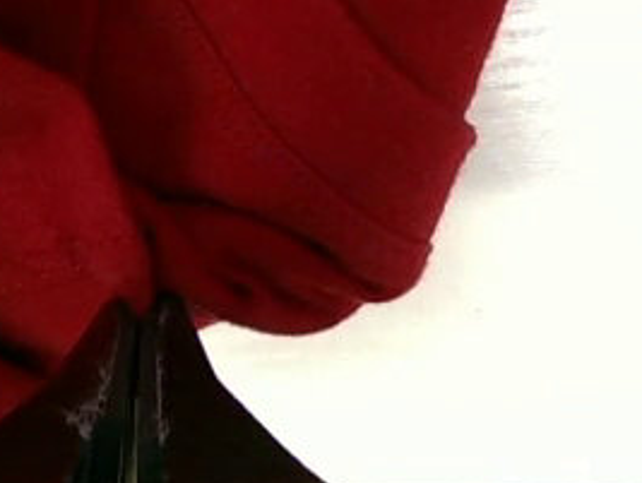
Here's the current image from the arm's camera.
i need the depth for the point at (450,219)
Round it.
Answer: It's roughly 17 centimetres from the lens.
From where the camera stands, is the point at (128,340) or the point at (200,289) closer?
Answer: The point at (128,340) is closer.
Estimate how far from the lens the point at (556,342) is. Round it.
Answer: The point at (556,342) sits about 18 centimetres away.
